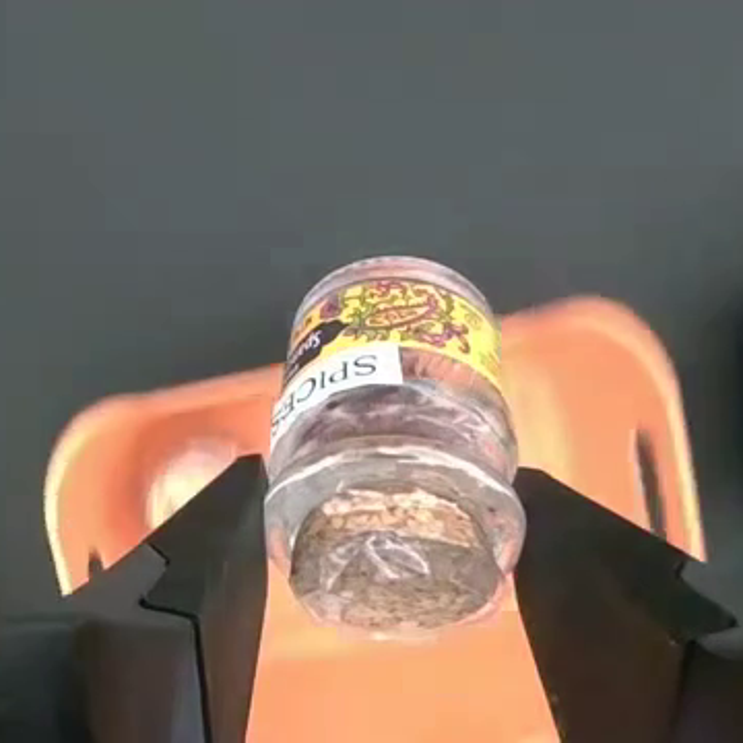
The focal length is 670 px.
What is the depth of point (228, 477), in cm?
9.5
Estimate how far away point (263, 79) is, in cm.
27.7
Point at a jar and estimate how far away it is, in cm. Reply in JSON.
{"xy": [393, 514], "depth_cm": 7.9}
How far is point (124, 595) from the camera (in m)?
0.062
